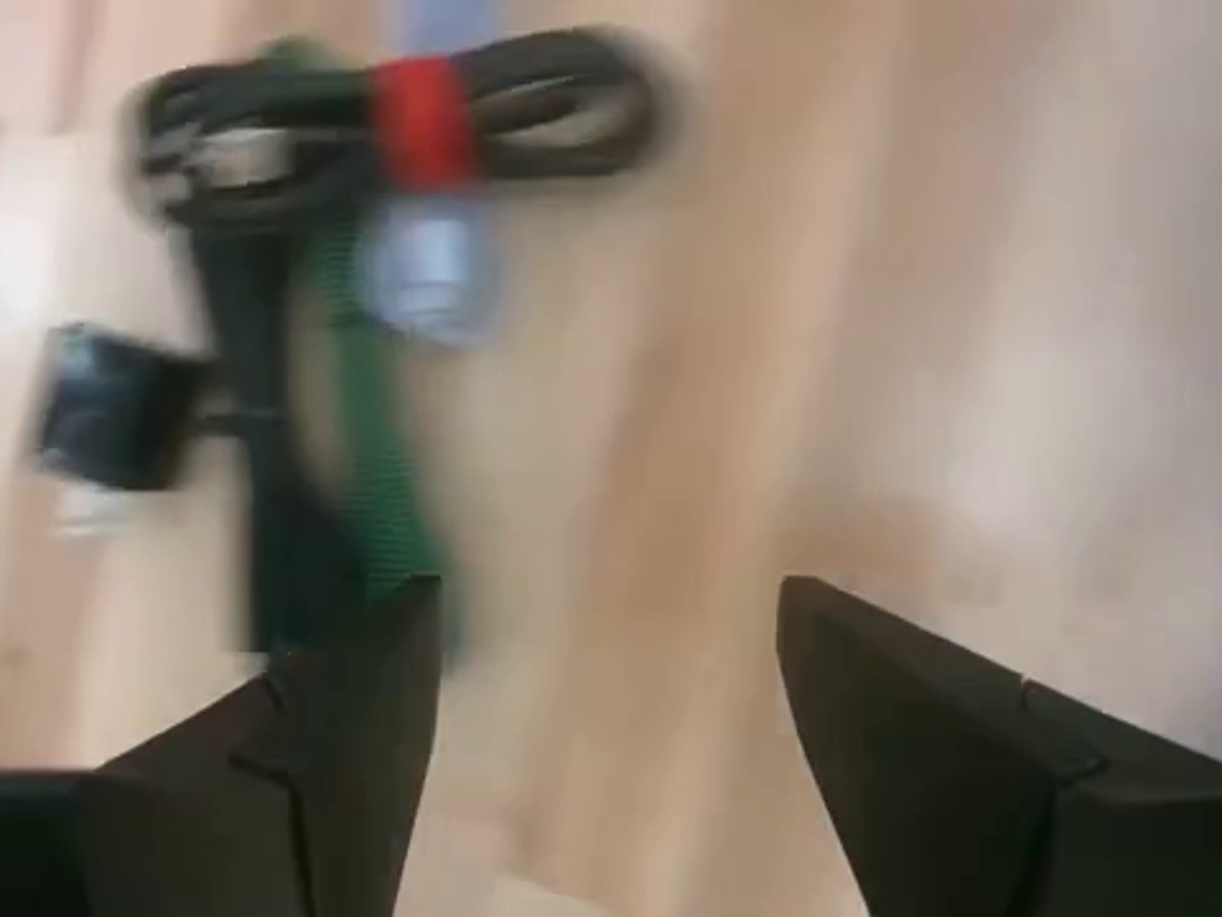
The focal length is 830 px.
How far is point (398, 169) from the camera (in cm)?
18.8
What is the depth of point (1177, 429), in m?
0.19
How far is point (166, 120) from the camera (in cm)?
19.2
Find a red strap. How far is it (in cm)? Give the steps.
Pixel: (421, 115)
Endpoints: (416, 61), (430, 190)
Size in the image = sqrt((430 - 416)^2 + (190 - 61)^2) = 130 px
Real size ≈ 2.8 cm
Depth = focal length * real size / size in the image = 830 * 2.8 / 130 = 17.9 cm
